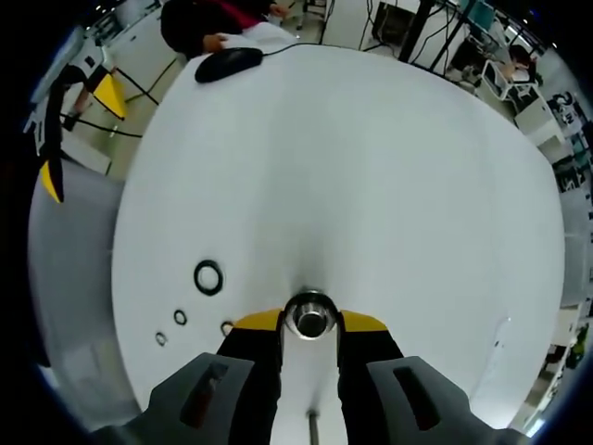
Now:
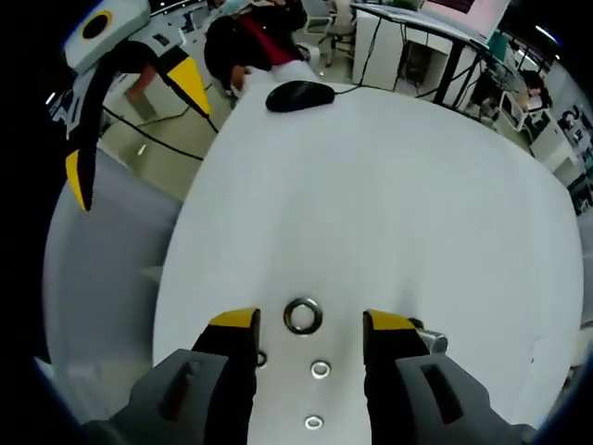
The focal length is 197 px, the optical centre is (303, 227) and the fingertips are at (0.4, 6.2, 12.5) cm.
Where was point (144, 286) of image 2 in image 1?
[105, 264]
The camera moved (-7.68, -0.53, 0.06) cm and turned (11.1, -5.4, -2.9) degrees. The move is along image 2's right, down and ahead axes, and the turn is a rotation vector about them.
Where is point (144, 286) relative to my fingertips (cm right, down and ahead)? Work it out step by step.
In image 1: (105, 264)
Lens distortion: too large to triangulate
Depth by eye ≈ 17.8 cm
Right of the camera ≈ -19.9 cm
Down from the camera ≈ 7.4 cm
From the fingertips = (right, down, depth) − fingertips = (-19.9, 7.4, 17.8) − (0.4, 6.2, 12.5) = (-20.3, 1.2, 5.3) cm
Between the fingers? no
